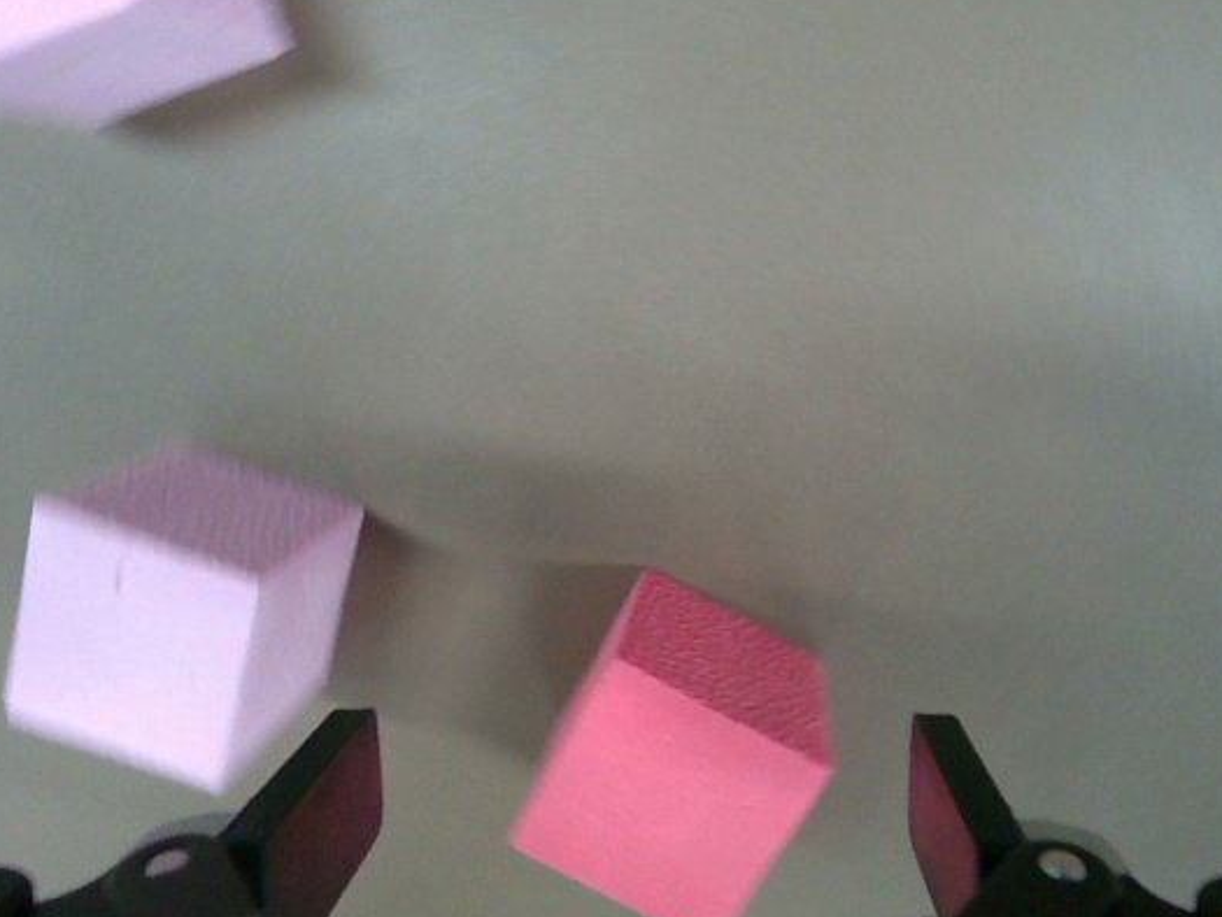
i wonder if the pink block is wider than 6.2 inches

no

